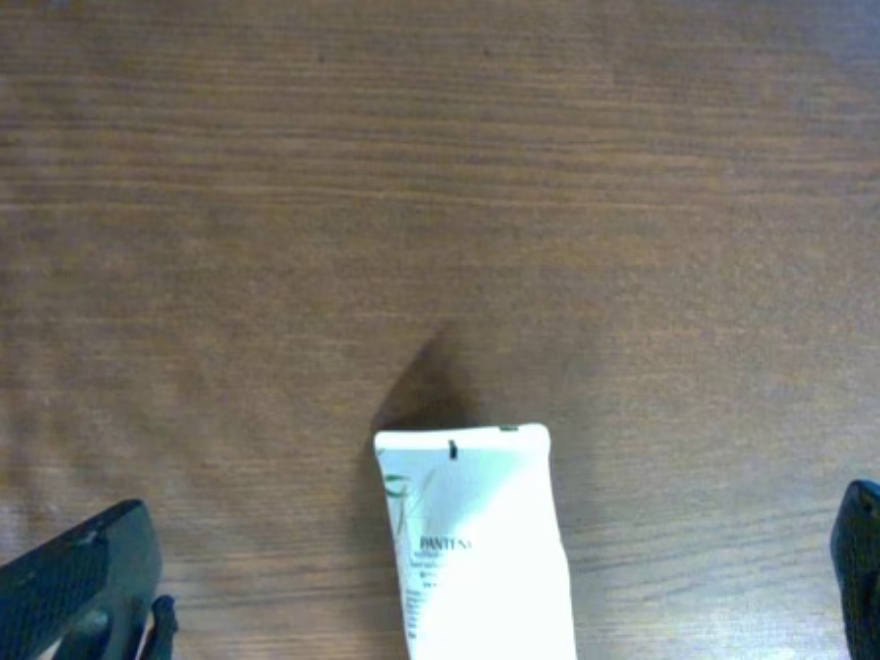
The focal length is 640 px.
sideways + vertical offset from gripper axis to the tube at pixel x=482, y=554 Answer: right: 0.1cm and down: 10.9cm
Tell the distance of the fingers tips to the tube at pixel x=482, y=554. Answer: 14.6cm
